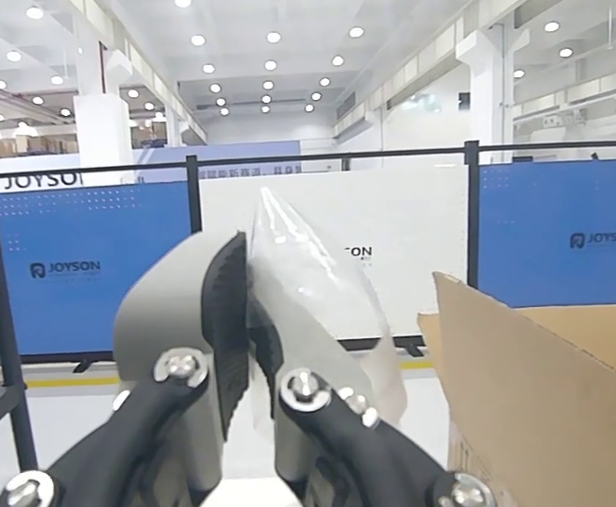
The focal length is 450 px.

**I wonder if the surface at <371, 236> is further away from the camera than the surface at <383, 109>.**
No

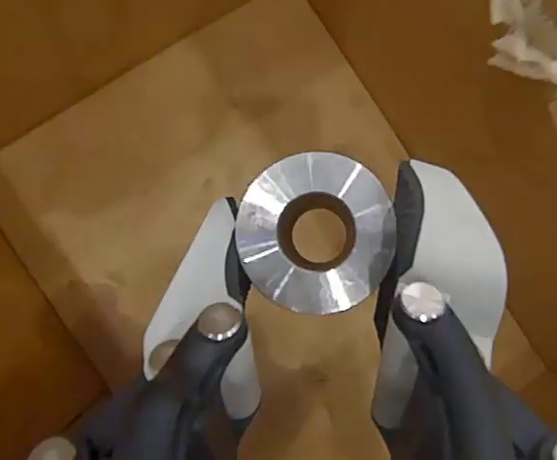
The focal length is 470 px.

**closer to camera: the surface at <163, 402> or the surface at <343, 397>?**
surface at <163, 402>

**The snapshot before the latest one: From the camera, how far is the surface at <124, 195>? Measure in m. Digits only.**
2.28

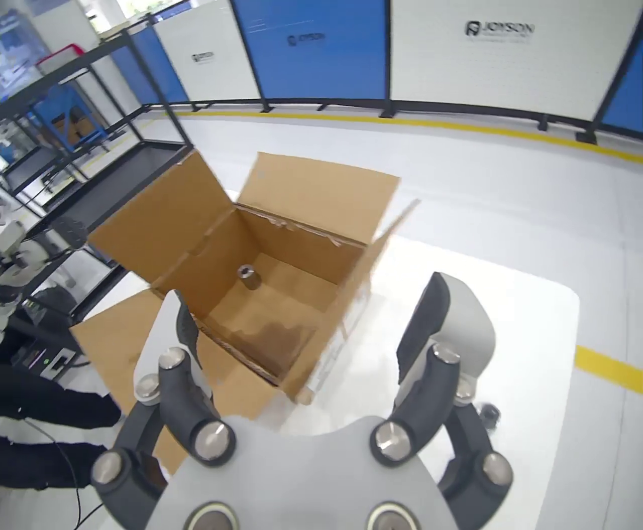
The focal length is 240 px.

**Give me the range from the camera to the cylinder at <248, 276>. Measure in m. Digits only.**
0.53

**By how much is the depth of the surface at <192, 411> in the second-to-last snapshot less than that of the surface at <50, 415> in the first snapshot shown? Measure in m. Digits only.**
1.79

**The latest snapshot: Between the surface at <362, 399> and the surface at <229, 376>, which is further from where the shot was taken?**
surface at <362, 399>

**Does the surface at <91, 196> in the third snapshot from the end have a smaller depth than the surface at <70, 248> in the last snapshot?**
No

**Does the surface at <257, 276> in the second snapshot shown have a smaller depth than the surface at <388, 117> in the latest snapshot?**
Yes

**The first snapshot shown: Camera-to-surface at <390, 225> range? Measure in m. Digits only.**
2.48

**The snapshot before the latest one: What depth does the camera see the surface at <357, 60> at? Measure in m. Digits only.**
0.27

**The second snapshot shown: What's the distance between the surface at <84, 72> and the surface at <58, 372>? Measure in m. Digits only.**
0.15

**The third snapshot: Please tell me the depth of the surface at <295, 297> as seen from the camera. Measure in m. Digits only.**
0.53

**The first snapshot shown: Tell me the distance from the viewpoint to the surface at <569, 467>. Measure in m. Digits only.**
0.21

